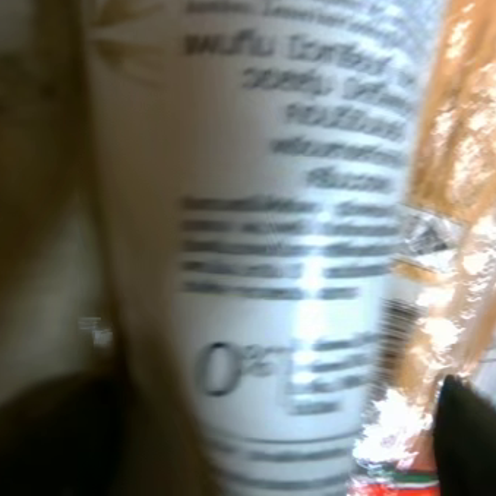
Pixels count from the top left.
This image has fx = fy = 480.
How much should the hand move in the plane at right angles to the fingers to point right at the tube seen at column 280, row 220? Roughly is fine. Answer: 0.00 m right and 0.05 m up
